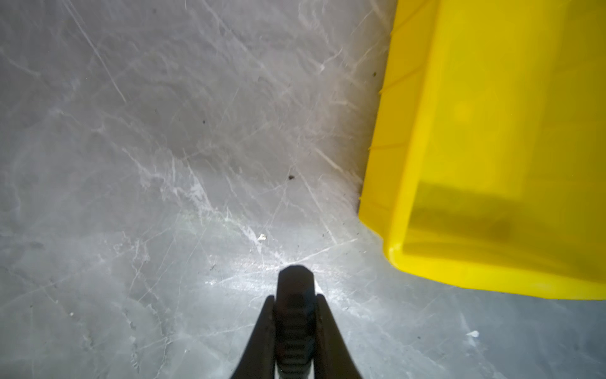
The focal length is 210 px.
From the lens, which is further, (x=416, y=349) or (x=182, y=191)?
(x=416, y=349)

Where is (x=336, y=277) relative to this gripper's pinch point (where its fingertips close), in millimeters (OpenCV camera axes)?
(37, 33, 113)

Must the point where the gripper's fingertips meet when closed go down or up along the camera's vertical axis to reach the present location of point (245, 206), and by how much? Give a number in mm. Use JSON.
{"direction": "up", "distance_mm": 34}

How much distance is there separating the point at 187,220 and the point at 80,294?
11.2 cm

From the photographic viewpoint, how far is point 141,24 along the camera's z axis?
17.2 centimetres

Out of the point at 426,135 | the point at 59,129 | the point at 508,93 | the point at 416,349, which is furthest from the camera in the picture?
the point at 416,349

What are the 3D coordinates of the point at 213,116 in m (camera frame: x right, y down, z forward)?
(-0.074, -0.057, 0.184)

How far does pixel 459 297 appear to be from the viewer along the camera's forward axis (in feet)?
0.730

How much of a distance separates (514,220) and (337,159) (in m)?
0.190

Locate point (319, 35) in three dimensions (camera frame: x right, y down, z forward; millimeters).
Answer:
(18, -123, 184)

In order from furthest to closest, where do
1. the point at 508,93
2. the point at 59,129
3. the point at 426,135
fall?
the point at 508,93, the point at 59,129, the point at 426,135

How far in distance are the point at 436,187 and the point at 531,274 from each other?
8.6 centimetres

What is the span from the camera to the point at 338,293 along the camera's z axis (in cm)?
21.0

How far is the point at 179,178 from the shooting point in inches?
7.33

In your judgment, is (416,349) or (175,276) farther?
(416,349)

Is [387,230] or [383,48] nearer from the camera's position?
[387,230]

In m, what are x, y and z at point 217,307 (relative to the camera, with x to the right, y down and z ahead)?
(-0.077, 0.107, 0.201)

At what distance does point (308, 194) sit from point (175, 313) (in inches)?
6.36

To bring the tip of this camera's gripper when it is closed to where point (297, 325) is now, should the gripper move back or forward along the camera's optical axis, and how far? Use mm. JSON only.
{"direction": "back", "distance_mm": 23}

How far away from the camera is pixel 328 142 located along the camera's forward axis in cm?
19.4

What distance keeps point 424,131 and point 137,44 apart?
0.740 feet

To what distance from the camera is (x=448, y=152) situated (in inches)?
7.94

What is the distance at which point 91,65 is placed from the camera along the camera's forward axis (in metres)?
0.171

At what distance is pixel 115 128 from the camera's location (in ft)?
0.582

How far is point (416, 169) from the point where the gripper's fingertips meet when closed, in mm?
97

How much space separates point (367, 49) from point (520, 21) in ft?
0.481

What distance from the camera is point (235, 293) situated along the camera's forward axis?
0.201m
